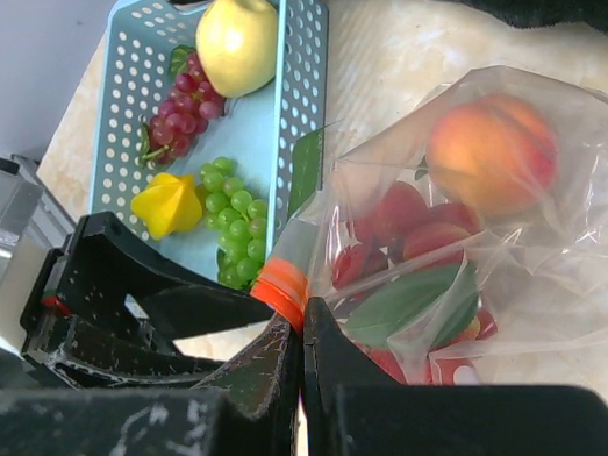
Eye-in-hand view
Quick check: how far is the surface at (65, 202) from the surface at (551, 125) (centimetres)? About 55.1 centimetres, straight-line.
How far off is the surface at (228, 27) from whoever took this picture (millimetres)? It's roughly 378 millimetres from the lens.
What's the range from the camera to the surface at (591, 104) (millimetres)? The surface at (591, 104) sits about 289 millimetres away.
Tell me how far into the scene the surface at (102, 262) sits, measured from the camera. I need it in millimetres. It's 251 millimetres away.
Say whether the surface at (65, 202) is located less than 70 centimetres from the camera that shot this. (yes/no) yes
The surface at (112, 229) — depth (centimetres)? 24.8 centimetres.
